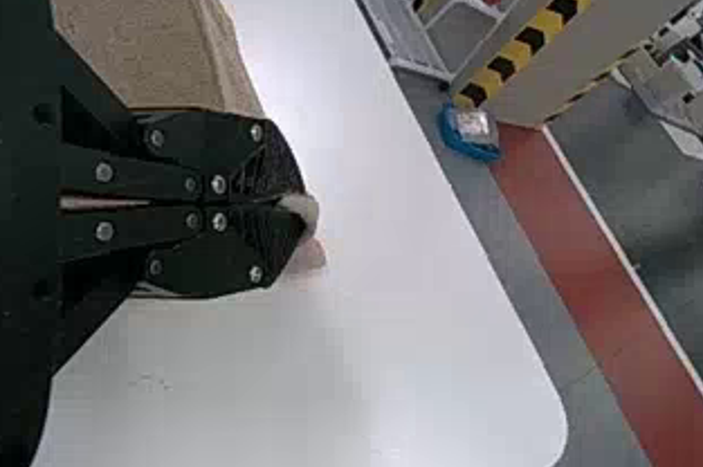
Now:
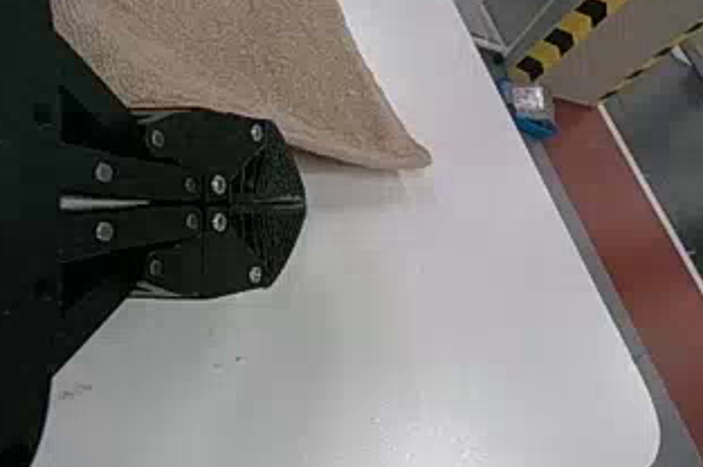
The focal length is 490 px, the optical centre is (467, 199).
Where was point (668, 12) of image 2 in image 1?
[602, 39]
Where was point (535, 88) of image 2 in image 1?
[479, 113]
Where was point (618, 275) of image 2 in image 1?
[567, 291]
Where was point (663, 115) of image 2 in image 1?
[606, 136]
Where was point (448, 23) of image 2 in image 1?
[370, 62]
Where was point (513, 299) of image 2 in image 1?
[427, 316]
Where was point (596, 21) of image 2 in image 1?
[535, 48]
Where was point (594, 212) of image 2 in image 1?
[541, 231]
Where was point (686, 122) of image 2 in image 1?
[627, 141]
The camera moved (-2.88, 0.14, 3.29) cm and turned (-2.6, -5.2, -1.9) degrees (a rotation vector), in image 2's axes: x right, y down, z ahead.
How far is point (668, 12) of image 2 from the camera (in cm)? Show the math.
In image 1: (602, 39)
Lens distortion: small
Corrected for the turn = (602, 39) rotated by (2.6, 5.2, 1.9) degrees = (660, 14)
Parallax in x = 660 - 668 = -8 px, too small to triangulate
Depth: about 226.2 cm
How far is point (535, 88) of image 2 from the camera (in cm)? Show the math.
In image 1: (479, 113)
Lens distortion: small
Corrected for the turn = (479, 113) rotated by (2.6, 5.2, 1.9) degrees = (527, 90)
Parallax in x = 527 - 535 = -8 px, too small to triangulate
Depth: about 215.1 cm
